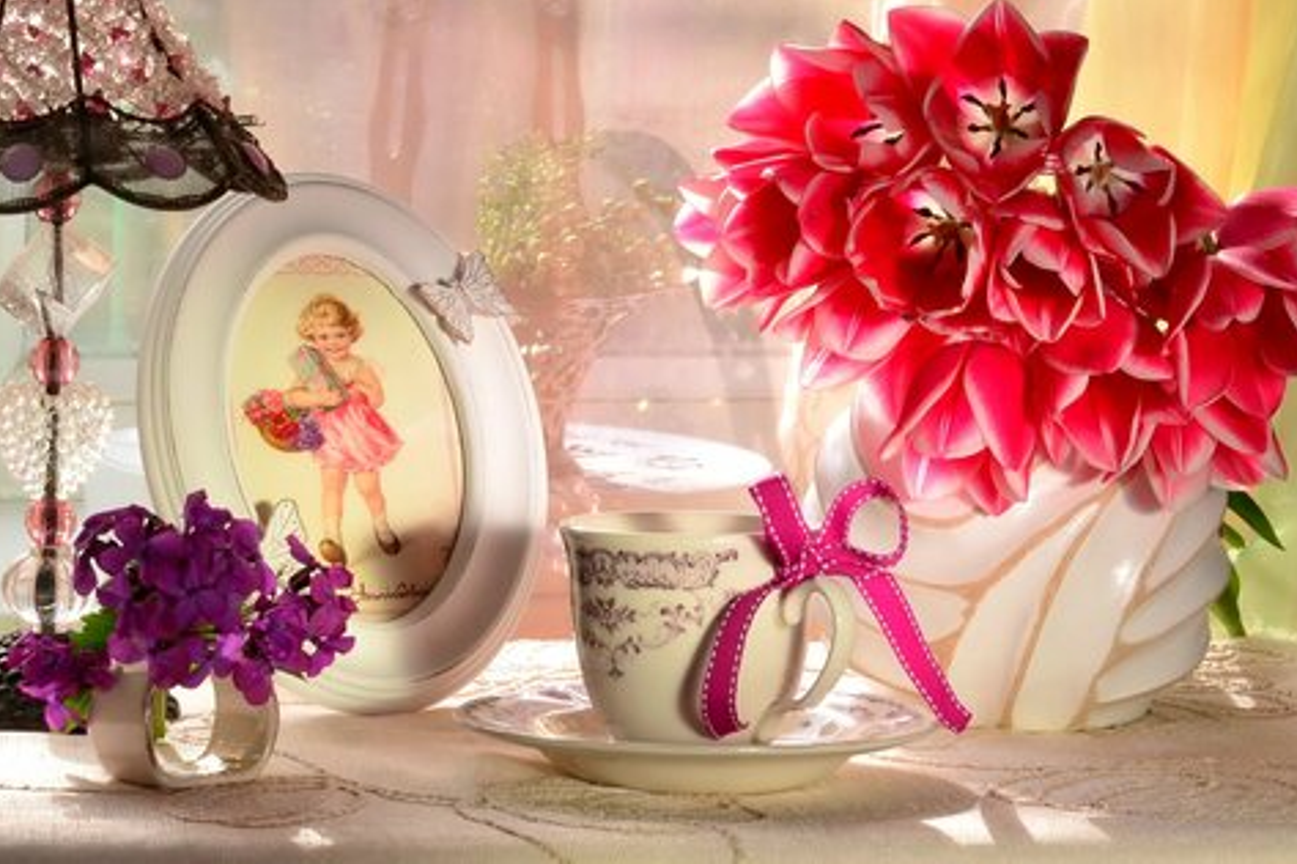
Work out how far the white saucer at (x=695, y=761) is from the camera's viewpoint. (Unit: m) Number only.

1.21

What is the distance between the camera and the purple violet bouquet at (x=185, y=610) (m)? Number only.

1.18

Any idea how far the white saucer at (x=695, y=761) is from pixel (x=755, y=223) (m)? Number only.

0.19

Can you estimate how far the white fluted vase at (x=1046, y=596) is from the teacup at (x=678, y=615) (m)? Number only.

0.15

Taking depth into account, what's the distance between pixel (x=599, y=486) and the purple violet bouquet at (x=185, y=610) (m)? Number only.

0.41

